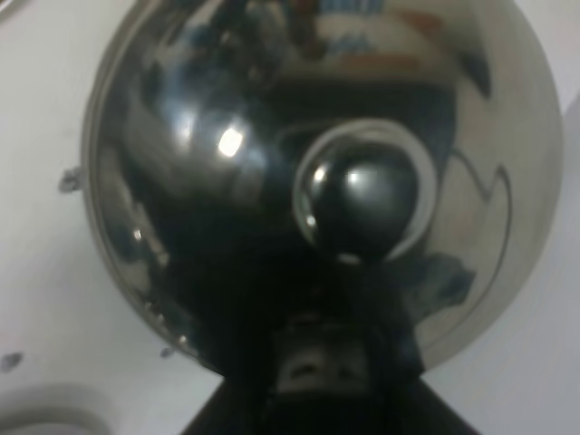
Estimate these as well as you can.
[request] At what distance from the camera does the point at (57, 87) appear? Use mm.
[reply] 176 millimeters
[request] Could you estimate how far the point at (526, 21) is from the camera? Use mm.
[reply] 272 millimeters
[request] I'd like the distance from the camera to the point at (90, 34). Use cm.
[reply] 17.2 centimeters
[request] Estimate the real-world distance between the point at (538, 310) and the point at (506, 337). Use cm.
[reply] 2.9 centimeters
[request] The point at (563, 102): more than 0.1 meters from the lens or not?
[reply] yes
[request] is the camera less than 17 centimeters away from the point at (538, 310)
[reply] no
